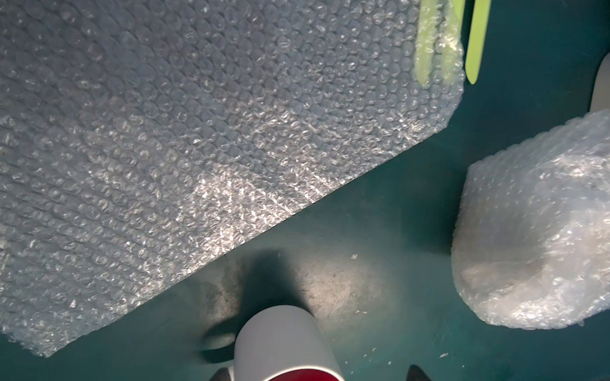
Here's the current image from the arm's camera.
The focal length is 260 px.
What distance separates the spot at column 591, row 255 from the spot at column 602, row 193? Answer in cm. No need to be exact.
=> approx 4 cm
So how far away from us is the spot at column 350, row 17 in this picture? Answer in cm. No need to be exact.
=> I'd estimate 20 cm.
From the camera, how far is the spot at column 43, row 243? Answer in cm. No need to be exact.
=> The spot at column 43, row 243 sits about 19 cm away.
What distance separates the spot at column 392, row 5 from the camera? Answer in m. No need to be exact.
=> Around 0.20 m.
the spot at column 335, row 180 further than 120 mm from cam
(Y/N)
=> Y
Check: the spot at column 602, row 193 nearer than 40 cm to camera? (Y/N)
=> Y
